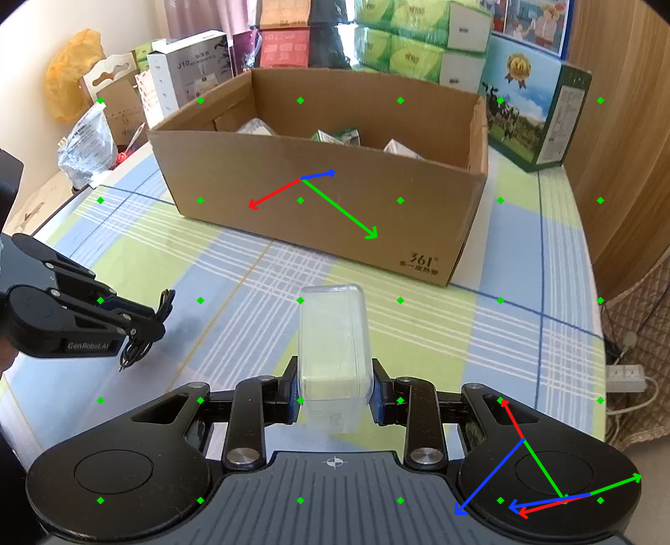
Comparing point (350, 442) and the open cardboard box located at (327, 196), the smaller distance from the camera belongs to point (350, 442).
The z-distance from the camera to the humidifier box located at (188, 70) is 436 mm.
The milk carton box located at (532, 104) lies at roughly 343 mm from the camera.
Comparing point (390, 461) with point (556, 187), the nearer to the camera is point (390, 461).
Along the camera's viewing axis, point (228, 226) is 349 mm out.
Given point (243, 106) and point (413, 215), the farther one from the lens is point (243, 106).
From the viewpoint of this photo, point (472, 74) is 366 mm away.
